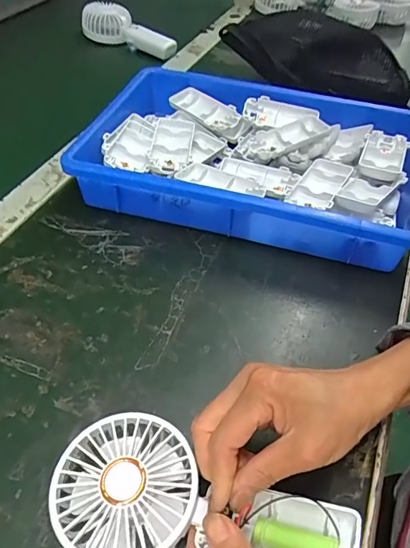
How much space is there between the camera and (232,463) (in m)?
0.250

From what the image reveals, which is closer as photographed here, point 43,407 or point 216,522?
point 216,522

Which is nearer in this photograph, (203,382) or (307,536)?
(307,536)

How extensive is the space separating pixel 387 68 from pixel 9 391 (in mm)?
652

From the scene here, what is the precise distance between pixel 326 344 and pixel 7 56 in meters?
0.944

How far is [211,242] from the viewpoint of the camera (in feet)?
1.544

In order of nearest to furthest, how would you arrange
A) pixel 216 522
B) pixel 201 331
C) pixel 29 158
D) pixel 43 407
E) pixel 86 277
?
pixel 216 522 → pixel 43 407 → pixel 201 331 → pixel 86 277 → pixel 29 158

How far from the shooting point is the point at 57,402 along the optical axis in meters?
0.343

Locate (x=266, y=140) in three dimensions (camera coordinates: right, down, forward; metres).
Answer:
(0.076, -0.163, 0.543)

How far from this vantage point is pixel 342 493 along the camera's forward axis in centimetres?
30.1

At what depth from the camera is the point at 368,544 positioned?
0.282m

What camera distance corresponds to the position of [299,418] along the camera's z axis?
0.827 ft

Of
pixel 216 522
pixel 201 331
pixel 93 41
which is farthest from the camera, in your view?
pixel 93 41

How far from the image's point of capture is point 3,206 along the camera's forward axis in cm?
49.7

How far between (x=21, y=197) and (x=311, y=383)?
398 millimetres

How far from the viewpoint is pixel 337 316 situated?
1.336 ft

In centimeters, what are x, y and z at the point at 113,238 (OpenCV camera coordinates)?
(-9.6, -3.7, 47.2)

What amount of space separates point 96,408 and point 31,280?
0.508 ft

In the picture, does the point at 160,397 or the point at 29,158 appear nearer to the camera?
the point at 160,397

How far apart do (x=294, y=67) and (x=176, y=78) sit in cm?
17.4

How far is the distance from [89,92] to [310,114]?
0.572m

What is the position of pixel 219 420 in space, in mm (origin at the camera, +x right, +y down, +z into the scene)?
(9, 90, 268)

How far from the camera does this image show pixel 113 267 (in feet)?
1.463
